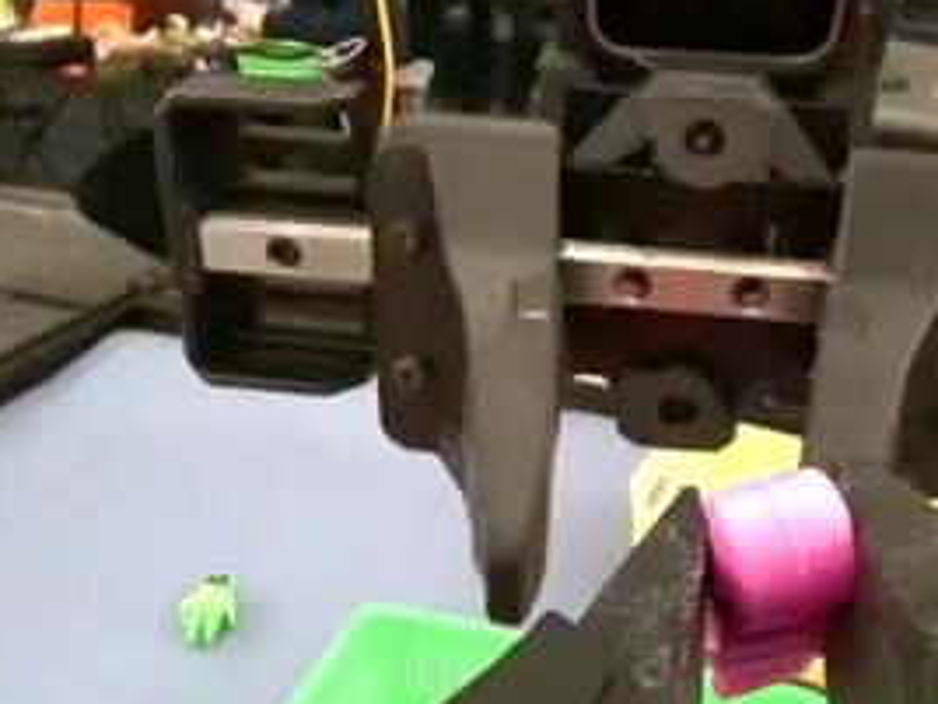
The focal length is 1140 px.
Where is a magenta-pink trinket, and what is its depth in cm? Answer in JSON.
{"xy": [778, 551], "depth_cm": 9.1}
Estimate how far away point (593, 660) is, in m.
0.067
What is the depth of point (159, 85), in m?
2.070
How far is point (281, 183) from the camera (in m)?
0.204
